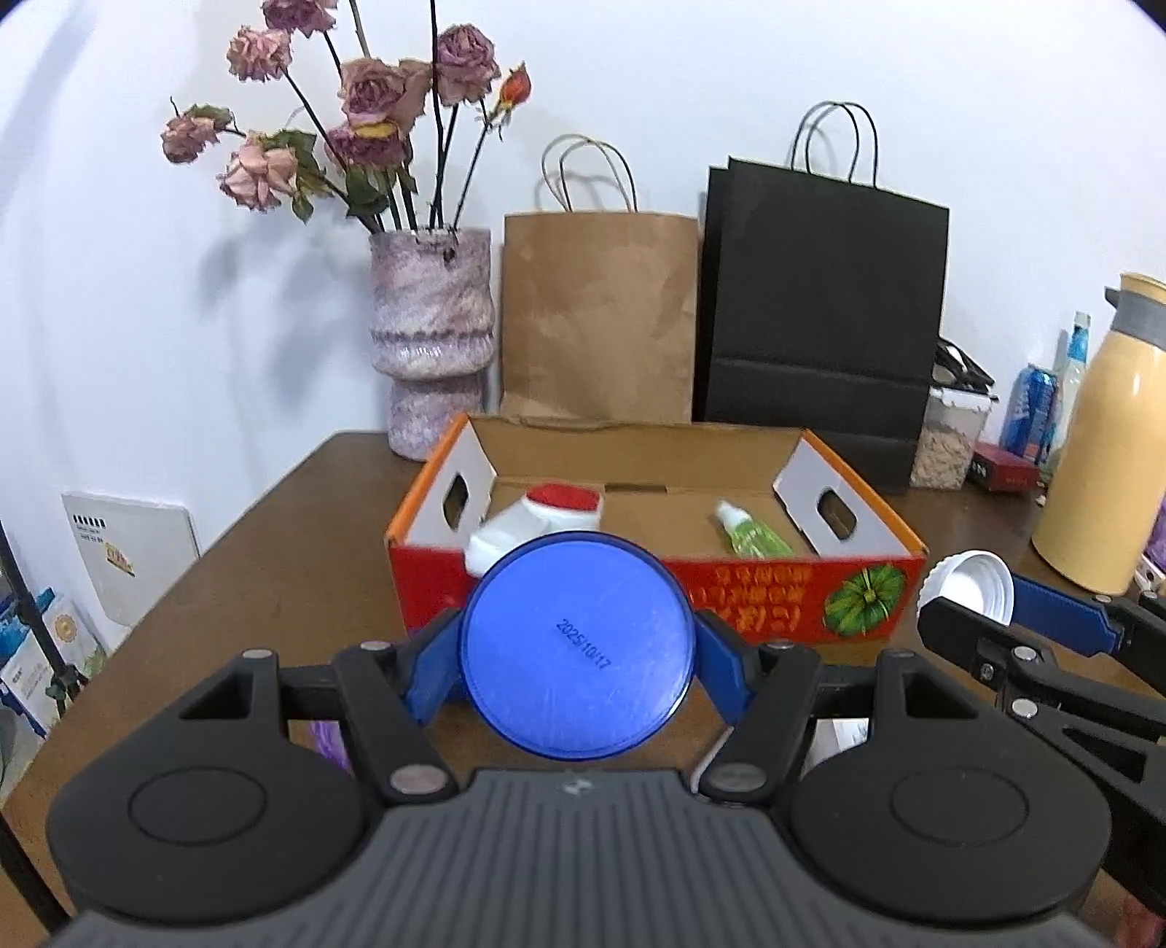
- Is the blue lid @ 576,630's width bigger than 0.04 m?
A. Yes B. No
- A.
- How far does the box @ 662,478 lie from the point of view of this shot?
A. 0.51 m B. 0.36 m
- A.
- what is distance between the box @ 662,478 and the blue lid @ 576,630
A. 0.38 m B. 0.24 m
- A.
